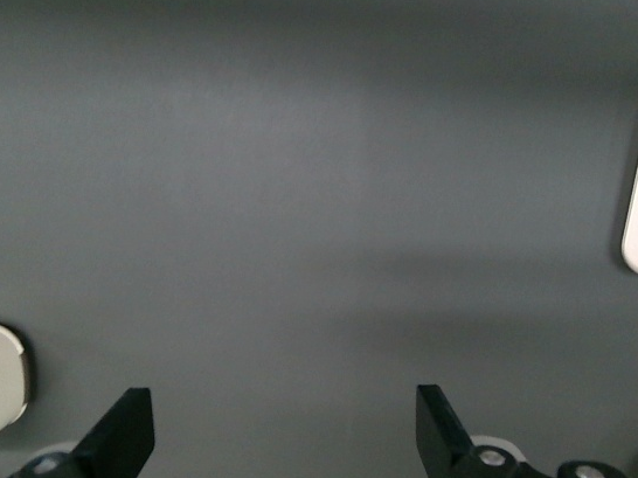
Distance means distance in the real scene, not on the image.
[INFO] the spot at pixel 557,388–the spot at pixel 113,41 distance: 640 millimetres.
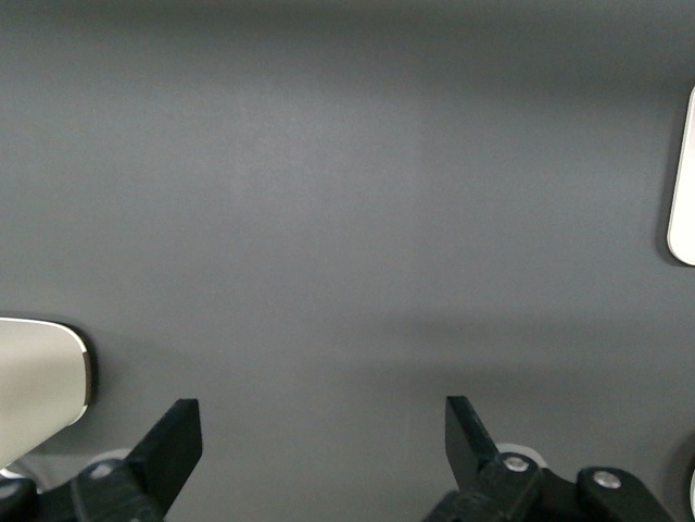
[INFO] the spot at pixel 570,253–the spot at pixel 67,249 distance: 606 millimetres.
